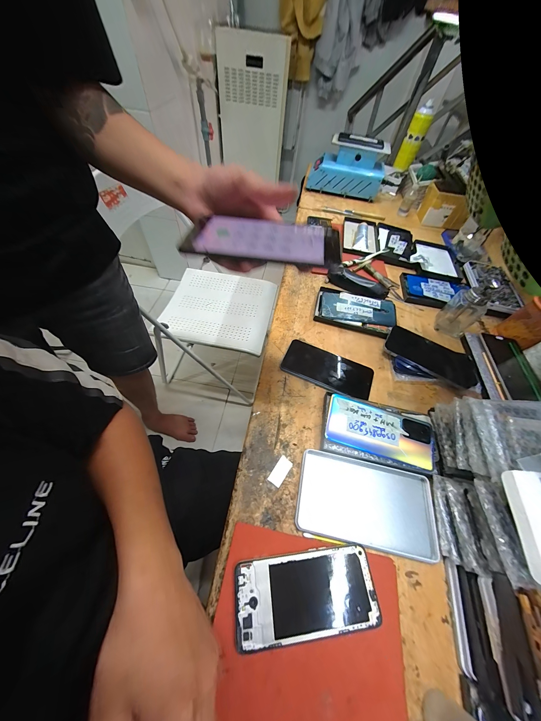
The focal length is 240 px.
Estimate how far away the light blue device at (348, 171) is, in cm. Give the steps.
Opposite edges: (312, 165), (383, 178)
True size across the view ≈ 24.0 cm
Size in pixels = √((383 - 312)² + (178 - 165)²) = 72 px
Depth = focal length · true size / size in pixels = 240 · 24.0 / 72 = 80.0 cm
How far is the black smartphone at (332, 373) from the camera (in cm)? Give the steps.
Opposite edges: (284, 354), (370, 388)
True size across the view ≈ 17.0 cm
Size in pixels = √((370 - 284)² + (388 - 354)²) = 92 px
Depth = focal length · true size / size in pixels = 240 · 17.0 / 92 = 44.3 cm
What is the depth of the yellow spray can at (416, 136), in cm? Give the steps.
Opposite edges: (431, 99), (398, 170)
True size across the view ≈ 26.2 cm
Size in pixels = √((431 - 398)² + (170 - 99)²) = 78 px
Depth = focal length · true size / size in pixels = 240 · 26.2 / 78 = 80.6 cm
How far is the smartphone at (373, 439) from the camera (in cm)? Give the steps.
Opposite edges: (325, 421), (435, 447)
True size across the view ≈ 17.6 cm
Size in pixels = √((435 - 325)² + (447 - 421)²) = 113 px
Depth = focal length · true size / size in pixels = 240 · 17.6 / 113 = 37.4 cm
